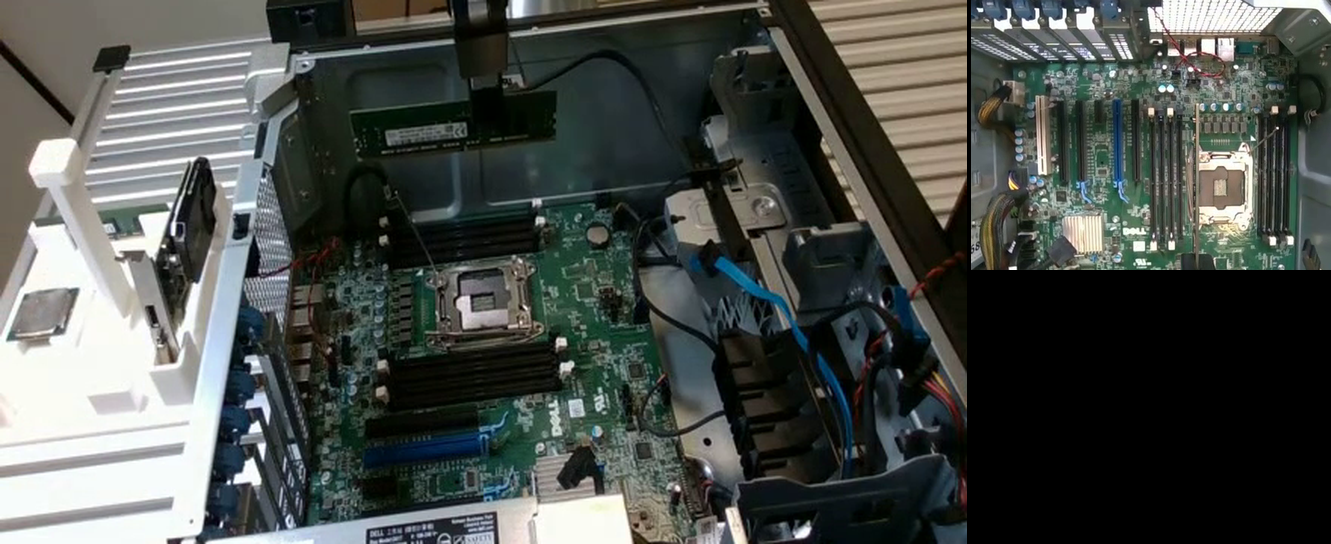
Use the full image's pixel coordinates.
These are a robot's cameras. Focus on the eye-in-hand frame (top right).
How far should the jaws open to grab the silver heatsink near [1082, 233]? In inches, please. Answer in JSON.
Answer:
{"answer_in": 2}
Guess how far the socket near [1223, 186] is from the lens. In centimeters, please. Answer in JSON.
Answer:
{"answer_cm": 35}
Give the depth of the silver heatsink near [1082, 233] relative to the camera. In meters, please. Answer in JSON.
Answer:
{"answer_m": 0.34}
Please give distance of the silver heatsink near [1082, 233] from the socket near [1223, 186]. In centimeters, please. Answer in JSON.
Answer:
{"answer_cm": 17}
